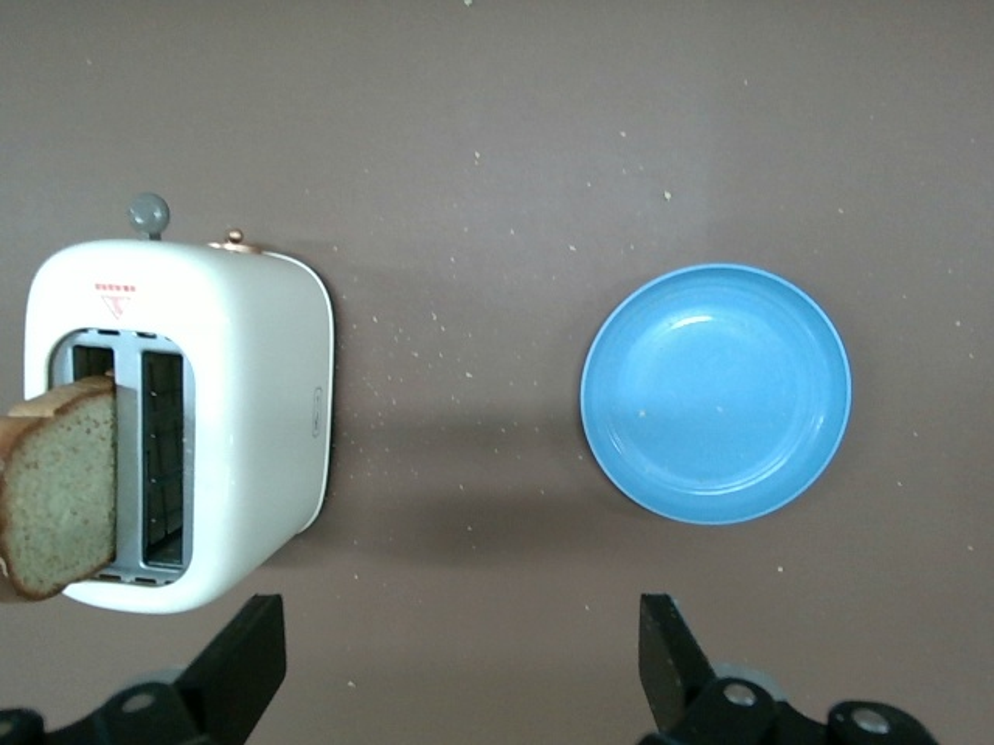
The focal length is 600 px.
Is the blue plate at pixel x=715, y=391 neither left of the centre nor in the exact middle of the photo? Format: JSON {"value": "yes"}
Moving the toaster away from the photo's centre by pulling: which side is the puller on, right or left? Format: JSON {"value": "left"}
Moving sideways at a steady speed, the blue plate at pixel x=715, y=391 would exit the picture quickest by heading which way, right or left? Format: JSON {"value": "right"}
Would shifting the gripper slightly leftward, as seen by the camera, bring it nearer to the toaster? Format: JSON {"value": "yes"}
